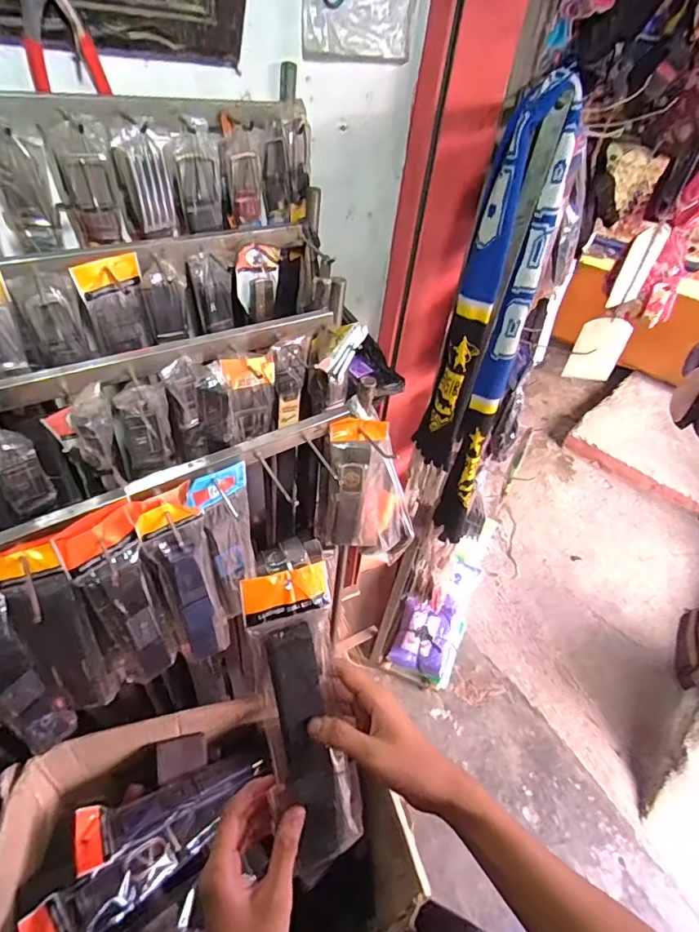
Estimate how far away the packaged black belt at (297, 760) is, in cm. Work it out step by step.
Endpoints: (279, 547), (325, 875)
Physical size ≈ 29.6 cm
Size in the image = √((325 - 279)² + (875 - 547)²) = 331 px
Focal length ≈ 480 px
Depth = focal length · physical size / size in the image = 480 · 29.6 / 331 = 42.9 cm
